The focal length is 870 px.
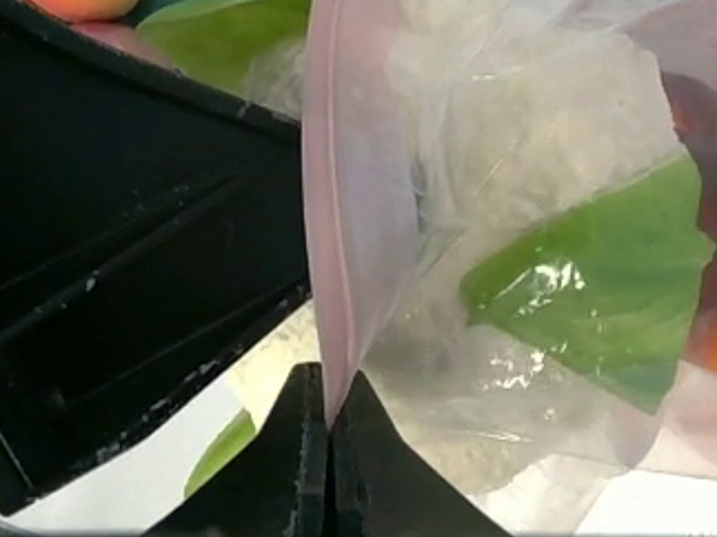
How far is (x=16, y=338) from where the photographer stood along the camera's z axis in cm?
11.5

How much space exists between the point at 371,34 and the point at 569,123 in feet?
0.12

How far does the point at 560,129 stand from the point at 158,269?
74 millimetres

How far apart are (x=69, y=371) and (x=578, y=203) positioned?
0.296ft

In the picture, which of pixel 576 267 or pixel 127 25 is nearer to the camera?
pixel 576 267

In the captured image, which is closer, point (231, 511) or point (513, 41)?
point (231, 511)

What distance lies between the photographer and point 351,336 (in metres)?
0.13

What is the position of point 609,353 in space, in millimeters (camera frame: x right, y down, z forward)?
(45, 16, 159)

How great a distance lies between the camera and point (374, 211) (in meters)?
0.14

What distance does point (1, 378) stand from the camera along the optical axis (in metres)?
0.11

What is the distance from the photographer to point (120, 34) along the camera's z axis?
407 mm

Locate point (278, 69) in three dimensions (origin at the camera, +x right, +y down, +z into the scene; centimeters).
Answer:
(-1.7, -4.2, 18.3)

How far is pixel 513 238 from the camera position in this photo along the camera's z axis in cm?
15.7

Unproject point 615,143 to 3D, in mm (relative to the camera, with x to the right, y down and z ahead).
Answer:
(45, -22, 155)

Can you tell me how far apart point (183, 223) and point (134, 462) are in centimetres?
37.9

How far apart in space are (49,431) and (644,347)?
0.10m

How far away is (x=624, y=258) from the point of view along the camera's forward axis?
0.512 ft

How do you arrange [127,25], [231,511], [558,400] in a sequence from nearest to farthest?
[231,511], [558,400], [127,25]

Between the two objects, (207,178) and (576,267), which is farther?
(576,267)

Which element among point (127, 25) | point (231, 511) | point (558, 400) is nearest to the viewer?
point (231, 511)

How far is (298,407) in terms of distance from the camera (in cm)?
12.1

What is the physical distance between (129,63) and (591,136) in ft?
0.26

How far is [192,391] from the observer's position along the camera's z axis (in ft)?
0.43
